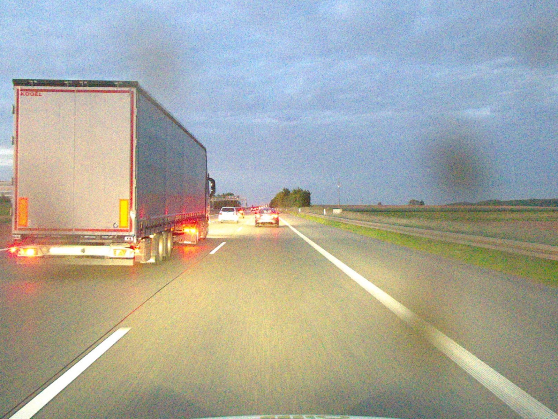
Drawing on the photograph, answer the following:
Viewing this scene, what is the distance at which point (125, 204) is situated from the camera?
34.3ft

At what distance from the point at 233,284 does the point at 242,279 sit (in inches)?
31.1

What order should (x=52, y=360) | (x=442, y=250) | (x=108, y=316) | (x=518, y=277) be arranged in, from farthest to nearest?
(x=442, y=250)
(x=518, y=277)
(x=108, y=316)
(x=52, y=360)

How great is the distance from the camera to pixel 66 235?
10146mm

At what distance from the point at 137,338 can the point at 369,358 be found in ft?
8.85

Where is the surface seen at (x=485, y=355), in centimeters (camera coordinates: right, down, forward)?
(218, 147, 598)

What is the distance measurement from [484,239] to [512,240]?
1497mm

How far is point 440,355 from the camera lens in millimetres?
5941

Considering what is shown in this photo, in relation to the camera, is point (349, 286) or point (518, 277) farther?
point (518, 277)

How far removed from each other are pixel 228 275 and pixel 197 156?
9.98 meters

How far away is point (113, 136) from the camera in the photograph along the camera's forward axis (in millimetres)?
10237

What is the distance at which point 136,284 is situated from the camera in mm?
11110

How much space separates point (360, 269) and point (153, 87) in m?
6.95

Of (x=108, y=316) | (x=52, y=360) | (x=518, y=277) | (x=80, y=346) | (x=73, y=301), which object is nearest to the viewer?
(x=52, y=360)

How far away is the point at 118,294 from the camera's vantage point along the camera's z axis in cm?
982

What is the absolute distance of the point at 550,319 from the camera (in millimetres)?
8049

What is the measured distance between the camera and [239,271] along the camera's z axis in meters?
13.7

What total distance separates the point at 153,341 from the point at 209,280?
5.31 meters

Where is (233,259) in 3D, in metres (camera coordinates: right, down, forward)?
(-1.36, 1.41, 16.80)

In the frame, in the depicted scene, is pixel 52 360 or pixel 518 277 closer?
pixel 52 360

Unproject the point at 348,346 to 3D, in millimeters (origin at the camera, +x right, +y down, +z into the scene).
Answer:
(777, 1451, 6269)

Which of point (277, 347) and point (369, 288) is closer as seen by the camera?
point (277, 347)

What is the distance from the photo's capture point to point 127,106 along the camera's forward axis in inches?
416
